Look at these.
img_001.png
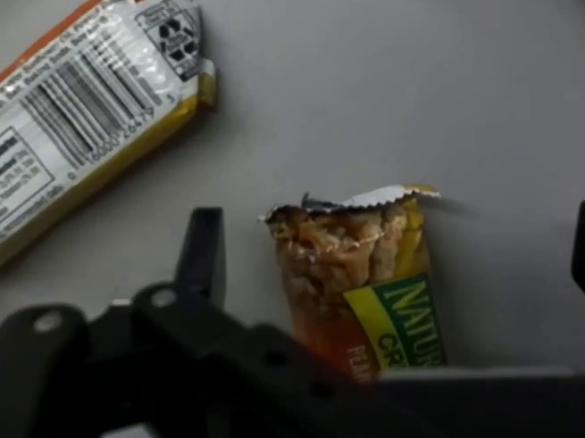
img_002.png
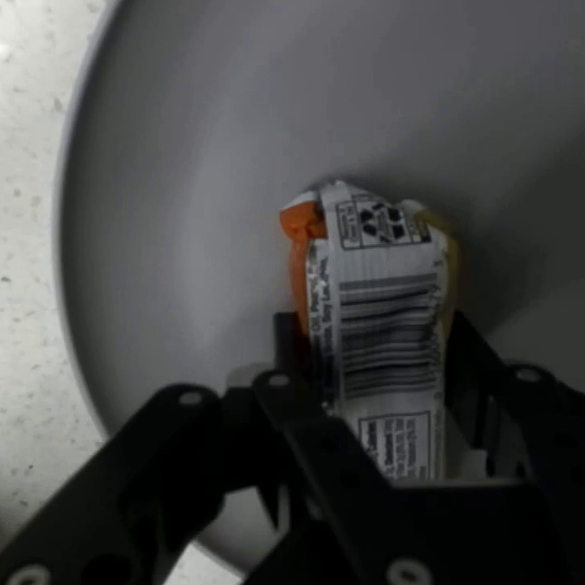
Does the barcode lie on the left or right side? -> right
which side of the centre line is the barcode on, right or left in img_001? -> left
